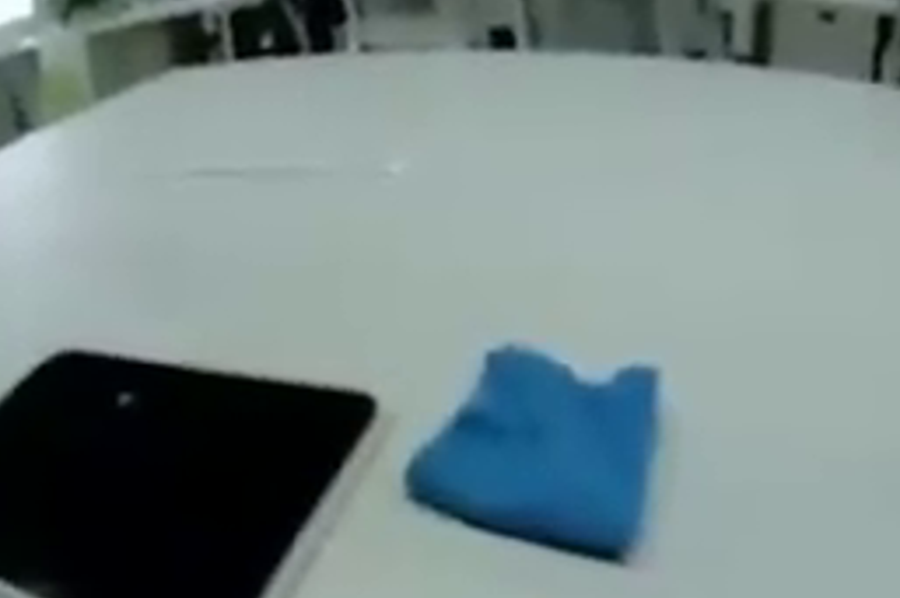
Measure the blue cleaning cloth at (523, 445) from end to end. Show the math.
True span: about 8.7 cm
Opposite edges: (440, 432), (650, 466)
Apparent span = sqrt((650 - 440)^2 + (466 - 432)^2) = 213 px
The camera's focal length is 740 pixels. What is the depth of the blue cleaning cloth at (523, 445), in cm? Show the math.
Depth = focal length * true span / apparent span = 740 * 8.7 / 213 = 30.2 cm
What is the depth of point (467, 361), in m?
0.38
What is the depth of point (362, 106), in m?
0.83
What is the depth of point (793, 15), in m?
2.44
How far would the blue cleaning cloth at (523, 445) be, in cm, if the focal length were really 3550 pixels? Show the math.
Depth = focal length * true span / apparent span = 3550 * 8.7 / 213 = 145.0 cm
